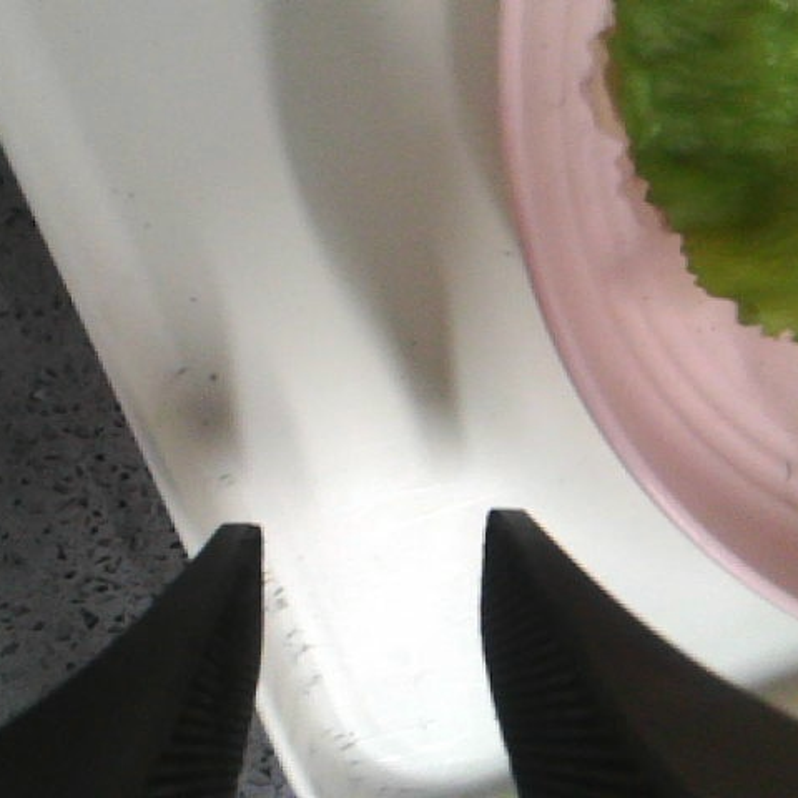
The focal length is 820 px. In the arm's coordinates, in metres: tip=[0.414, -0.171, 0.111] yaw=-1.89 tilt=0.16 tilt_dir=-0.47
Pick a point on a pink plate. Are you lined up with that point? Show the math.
Pink plate: pixel (777, 448)
Where the gripper would land: (361, 464)
Gap right in the picture ≈ 0.077 m
Gap up in the picture ≈ 0.007 m
Picture right, in the arm's axes = (cos(yaw), sin(yaw)) = (cos(-1.89), sin(-1.89)) = (-0.314, -0.949)
Picture up, in the arm's axes = (-sin(yaw), cos(yaw)) = (0.949, -0.314)
Move = gap right × picture right + gap up × picture up = 0.077 × (-0.314, -0.949) + 0.007 × (0.949, -0.314) = (-0.018, -0.075) m
New position = tip + move = (0.414, -0.171) + (-0.018, -0.075) = (0.396, -0.246) m
Length of the move = √((-0.018)² + (-0.075)²) = 0.077 m
Lined up (within 0.02 m)? 0.077 ≥ 0.02, so no
